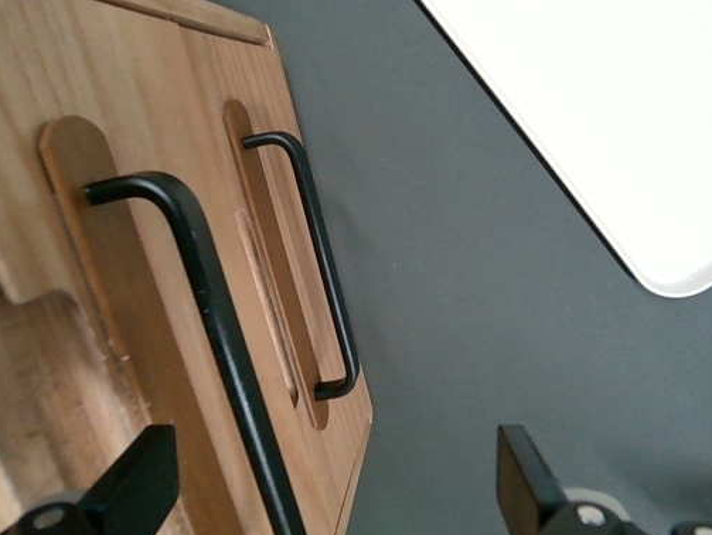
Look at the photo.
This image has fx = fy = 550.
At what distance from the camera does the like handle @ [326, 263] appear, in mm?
About 324 mm from the camera.
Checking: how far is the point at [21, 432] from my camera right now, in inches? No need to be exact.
The point at [21, 432] sits about 5 in away.
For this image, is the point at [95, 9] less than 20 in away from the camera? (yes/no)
Yes.
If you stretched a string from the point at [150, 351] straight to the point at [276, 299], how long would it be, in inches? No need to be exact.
I get 5 in.
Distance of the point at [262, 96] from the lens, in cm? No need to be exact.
36 cm.
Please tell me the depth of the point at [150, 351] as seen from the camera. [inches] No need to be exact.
It's 7 in away.
